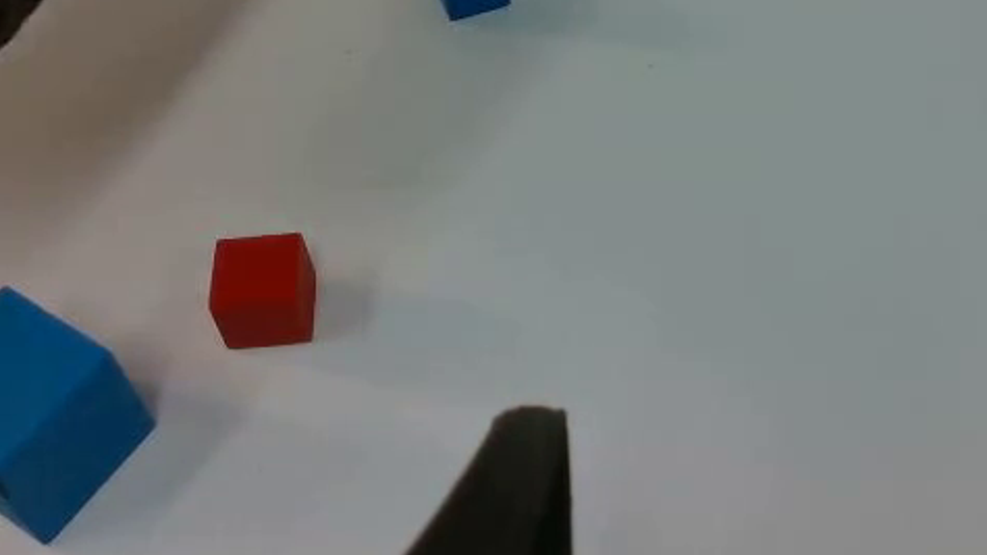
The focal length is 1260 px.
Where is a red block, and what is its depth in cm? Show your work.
Pixel: (264, 285)
Endpoints: (258, 238), (267, 346)
Size in pixels = √((267 - 258)² + (346 - 238)²) = 108 px
Real size ≈ 3.8 cm
Distance = focal length × real size / size in pixels = 1260 × 3.8 / 108 = 44.3 cm
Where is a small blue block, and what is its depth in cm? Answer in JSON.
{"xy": [57, 416], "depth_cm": 38.2}
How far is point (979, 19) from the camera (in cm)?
54.6
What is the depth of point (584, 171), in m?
0.496
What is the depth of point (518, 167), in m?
0.498
